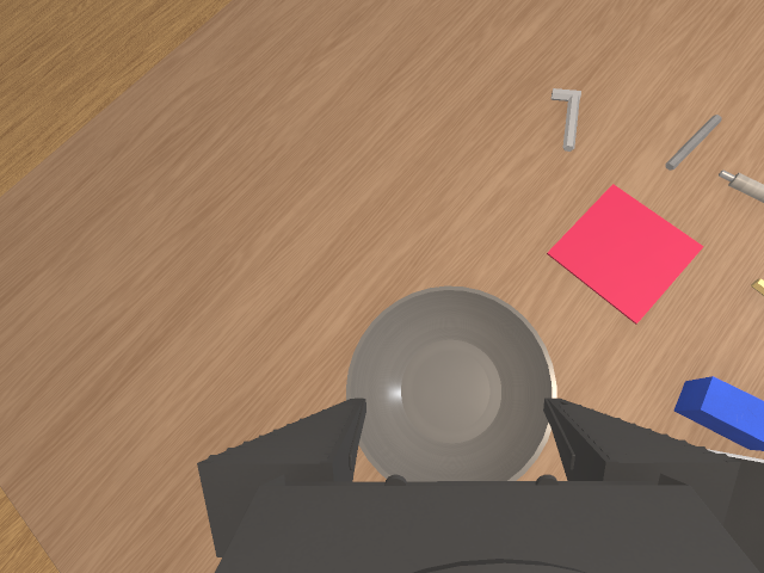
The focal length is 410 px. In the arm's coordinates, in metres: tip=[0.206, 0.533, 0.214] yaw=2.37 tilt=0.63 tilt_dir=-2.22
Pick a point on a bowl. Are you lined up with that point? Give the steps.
Bowl: at (453, 388)
Going straight down, the gripper lands at: (459, 412)
Offset right in the image ≈ -0.004 m
Offset up in the image ≈ 0.017 m
Image right, in the arm's axes = (cos(yaw), sin(yaw)) = (cos(2.37), sin(2.37)) = (-0.717, 0.697)
Image up, in the arm's axes = (-sin(yaw), cos(yaw)) = (-0.697, -0.717)
Move = offset right · image right + offset up · image up = -0.004 · (-0.717, 0.697) + 0.017 · (-0.697, -0.717) = (-0.009, -0.015) m
Goal = tip + move = (0.206, 0.533) + (-0.009, -0.015) = (0.197, 0.518) m
Distance to move = √((-0.009)² + (-0.015)²) = 0.017 m
Lined up (within 0.02 m)? 0.017 < 0.02, so yes
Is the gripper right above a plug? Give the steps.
Plug: at (751, 188)
Going straight down, the gripper lands at: (459, 412)
Offset right in the image ≈ 0.232 m
Offset up in the image ≈ 0.167 m
Image right, in the arm's axes = (cos(yaw), sin(yaw)) = (cos(2.37), sin(2.37)) = (-0.717, 0.697)
Image up, in the arm's axes = (-sin(yaw), cos(yaw)) = (-0.697, -0.717)
Move = offset right · image right + offset up · image up = 0.232 · (-0.717, 0.697) + 0.167 · (-0.697, -0.717) = (-0.283, 0.042) m
Goal = tip + move = (0.206, 0.533) + (-0.283, 0.042) = (-0.077, 0.575) m
Distance to move = √((-0.283)² + 0.042²) = 0.286 m
Lined up (within 0.02 m)? 0.286 ≥ 0.02, so no
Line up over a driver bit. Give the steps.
Driver bit: at (692, 142)
Going straight down, the gripper lands at: (459, 412)
Offset right in the image ≈ 0.200 m
Offset up in the image ≈ 0.214 m
Image right, in the arm's axes = (cos(yaw), sin(yaw)) = (cos(2.37), sin(2.37)) = (-0.717, 0.697)
Image up, in the arm's axes = (-sin(yaw), cos(yaw)) = (-0.697, -0.717)
Move = offset right · image right + offset up · image up = 0.200 · (-0.717, 0.697) + 0.214 · (-0.697, -0.717) = (-0.293, -0.014) m
Goal = tip + move = (0.206, 0.533) + (-0.293, -0.014) = (-0.087, 0.519) m
Distance to move = √((-0.293)² + (-0.014)²) = 0.293 m
Already lined up (within 0.02 m)? 0.293 ≥ 0.02, so no
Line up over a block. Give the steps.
Block: at (737, 414)
Going straight down, the gripper lands at: (459, 412)
Offset right in the image ≈ 0.168 m
Offset up in the image ≈ -0.002 m
Image right, in the arm's axes = (cos(yaw), sin(yaw)) = (cos(2.37), sin(2.37)) = (-0.717, 0.697)
Image up, in the arm's axes = (-sin(yaw), cos(yaw)) = (-0.697, -0.717)
Move = offset right · image right + offset up · image up = 0.168 · (-0.717, 0.697) + (-0.002) · (-0.697, -0.717) = (-0.119, 0.119) m
Goal = tip + move = (0.206, 0.533) + (-0.119, 0.119) = (0.087, 0.652) m
Distance to move = √((-0.119)² + 0.119²) = 0.168 m
Already lined up (within 0.02 m)? 0.168 ≥ 0.02, so no
